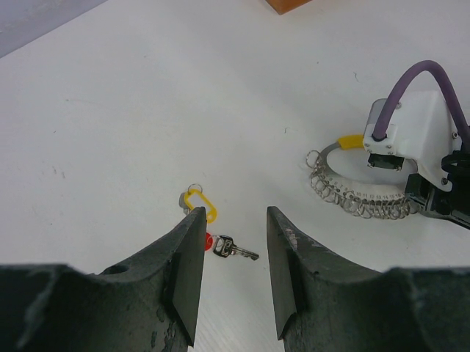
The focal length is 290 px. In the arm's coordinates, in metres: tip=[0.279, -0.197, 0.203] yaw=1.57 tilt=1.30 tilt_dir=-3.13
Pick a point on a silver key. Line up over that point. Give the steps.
Silver key: at (233, 248)
Going straight down, the gripper lands at: (247, 260)
Offset right in the picture ≈ -0.016 m
Offset up in the picture ≈ 0.012 m
Picture right, in the arm's axes = (cos(yaw), sin(yaw)) = (cos(1.57), sin(1.57)) = (0.001, 1.000)
Picture up, in the arm's axes = (-sin(yaw), cos(yaw)) = (-1.000, 0.001)
Move = offset right × picture right + offset up × picture up = -0.016 × (0.001, 1.000) + 0.012 × (-1.000, 0.001) = (-0.012, -0.016) m
Goal = tip + move = (0.279, -0.197) + (-0.012, -0.016) = (0.267, -0.213) m
Distance to move = √((-0.012)² + (-0.016)²) = 0.02000 m
Lined up before the move (within 0.02 m)? 0.02000 ≥ 0.02, so no
